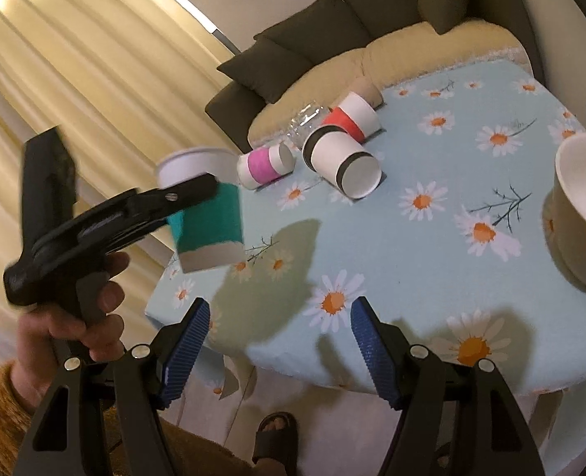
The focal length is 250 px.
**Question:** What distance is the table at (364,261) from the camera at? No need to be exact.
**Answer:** I'd say 0.23 m.

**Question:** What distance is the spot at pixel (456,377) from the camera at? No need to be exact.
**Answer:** I'd say 0.07 m.

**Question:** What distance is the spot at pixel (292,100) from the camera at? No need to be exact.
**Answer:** I'd say 0.88 m.

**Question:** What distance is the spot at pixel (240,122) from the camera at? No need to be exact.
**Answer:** I'd say 0.99 m.

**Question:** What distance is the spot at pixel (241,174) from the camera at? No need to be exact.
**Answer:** I'd say 0.44 m.

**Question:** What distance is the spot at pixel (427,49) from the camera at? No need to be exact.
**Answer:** I'd say 0.52 m.

